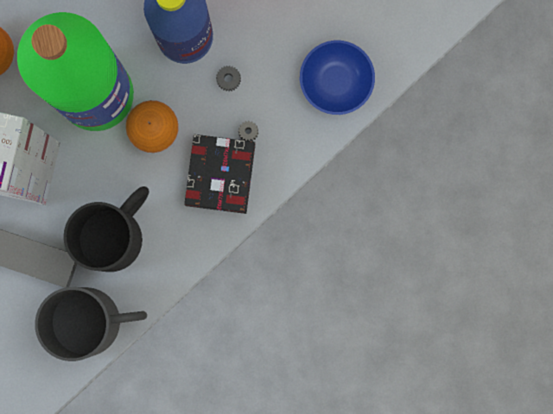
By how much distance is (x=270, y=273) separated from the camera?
2.194 m

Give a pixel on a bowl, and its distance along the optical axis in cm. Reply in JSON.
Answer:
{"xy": [337, 77], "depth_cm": 147.0}

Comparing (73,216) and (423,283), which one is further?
(423,283)

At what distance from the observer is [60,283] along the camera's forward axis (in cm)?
143.6

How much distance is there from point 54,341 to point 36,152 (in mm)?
223

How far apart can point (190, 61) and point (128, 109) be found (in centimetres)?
9.0

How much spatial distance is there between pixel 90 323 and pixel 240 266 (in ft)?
2.491

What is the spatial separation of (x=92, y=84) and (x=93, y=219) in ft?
0.863

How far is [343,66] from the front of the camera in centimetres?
147.1

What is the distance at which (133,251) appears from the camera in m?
1.398

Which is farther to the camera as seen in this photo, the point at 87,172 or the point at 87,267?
the point at 87,172

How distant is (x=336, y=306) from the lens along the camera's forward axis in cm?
219.0

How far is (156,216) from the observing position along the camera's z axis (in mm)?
1463

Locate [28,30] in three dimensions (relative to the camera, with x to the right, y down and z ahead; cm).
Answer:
(-24.0, -17.1, 123.2)

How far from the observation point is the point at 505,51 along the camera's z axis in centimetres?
222.0

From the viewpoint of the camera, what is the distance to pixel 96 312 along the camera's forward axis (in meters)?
1.452

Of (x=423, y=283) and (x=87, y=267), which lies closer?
(x=87, y=267)

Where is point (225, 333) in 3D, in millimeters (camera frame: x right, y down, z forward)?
(-87, 217, 2187)

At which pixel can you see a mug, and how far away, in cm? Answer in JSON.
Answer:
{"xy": [105, 234], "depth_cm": 145.8}
